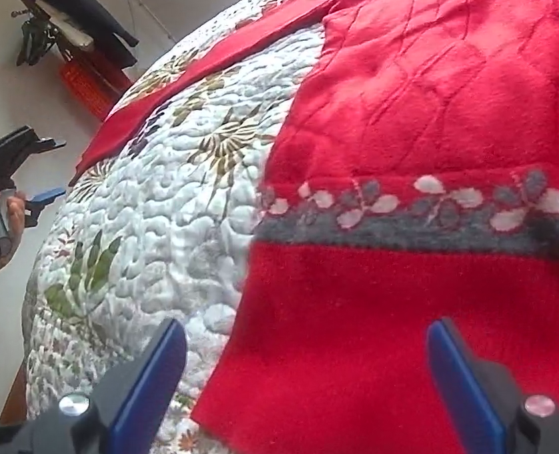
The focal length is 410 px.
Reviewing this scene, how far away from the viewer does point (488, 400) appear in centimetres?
7.2

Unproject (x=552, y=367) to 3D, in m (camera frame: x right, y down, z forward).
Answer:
(0.081, 0.043, 0.097)

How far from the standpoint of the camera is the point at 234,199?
244mm

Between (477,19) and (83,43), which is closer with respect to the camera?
(477,19)

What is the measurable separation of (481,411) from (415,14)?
0.764 feet

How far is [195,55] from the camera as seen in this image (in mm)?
501

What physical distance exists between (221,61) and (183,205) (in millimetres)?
196

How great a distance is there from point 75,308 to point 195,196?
14.1 cm

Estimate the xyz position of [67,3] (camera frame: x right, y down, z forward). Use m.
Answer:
(-0.996, -1.018, 1.491)

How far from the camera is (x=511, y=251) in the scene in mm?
119

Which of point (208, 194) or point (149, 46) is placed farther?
point (149, 46)

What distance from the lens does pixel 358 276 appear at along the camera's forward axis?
0.524 ft

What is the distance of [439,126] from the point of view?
0.512 ft

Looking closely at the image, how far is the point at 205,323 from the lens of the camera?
21.7cm

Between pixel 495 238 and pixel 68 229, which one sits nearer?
pixel 495 238

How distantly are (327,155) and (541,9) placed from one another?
0.430 feet

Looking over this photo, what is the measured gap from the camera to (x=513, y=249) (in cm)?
11.9
